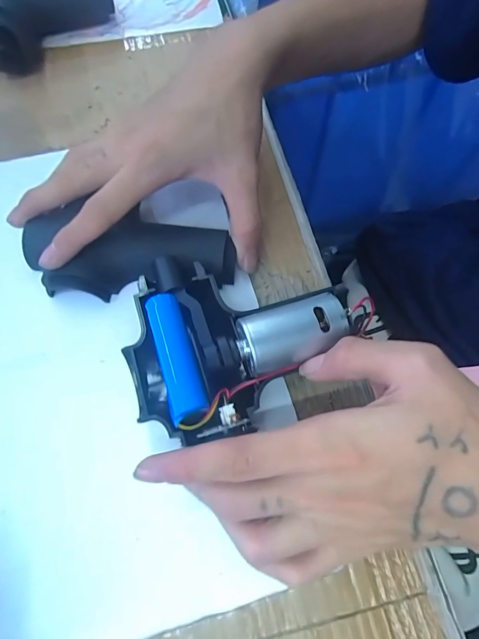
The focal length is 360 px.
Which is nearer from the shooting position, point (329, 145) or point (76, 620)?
point (76, 620)

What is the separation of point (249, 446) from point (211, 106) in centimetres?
19.1

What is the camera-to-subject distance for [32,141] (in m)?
0.29

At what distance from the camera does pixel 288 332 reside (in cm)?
20.4

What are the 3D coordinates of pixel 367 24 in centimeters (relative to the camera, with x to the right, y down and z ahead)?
(9.2, -21.1, 25.9)

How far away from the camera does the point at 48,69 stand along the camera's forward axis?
0.33 metres

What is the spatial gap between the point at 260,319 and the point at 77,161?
0.507 ft

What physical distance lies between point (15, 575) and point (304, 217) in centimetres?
27.8

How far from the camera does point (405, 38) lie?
28.2 cm

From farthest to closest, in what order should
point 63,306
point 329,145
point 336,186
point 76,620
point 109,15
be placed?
point 336,186
point 329,145
point 109,15
point 63,306
point 76,620

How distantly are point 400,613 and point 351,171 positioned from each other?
46.3 centimetres

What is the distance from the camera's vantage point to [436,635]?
180 millimetres

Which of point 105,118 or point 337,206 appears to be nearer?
point 105,118

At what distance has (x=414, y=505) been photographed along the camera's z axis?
6.05 inches

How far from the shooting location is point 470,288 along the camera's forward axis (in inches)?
12.05

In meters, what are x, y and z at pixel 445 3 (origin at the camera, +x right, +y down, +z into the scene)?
(0.146, -0.223, 0.255)

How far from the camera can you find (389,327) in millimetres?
359

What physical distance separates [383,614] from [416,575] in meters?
0.03

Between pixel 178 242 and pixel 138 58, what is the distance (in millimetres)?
215

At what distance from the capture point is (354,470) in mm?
152

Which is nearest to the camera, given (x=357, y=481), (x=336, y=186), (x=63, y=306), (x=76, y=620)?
(x=357, y=481)

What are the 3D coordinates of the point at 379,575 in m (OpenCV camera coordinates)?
(0.073, 0.134, 0.189)

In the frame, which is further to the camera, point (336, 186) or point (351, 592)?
point (336, 186)
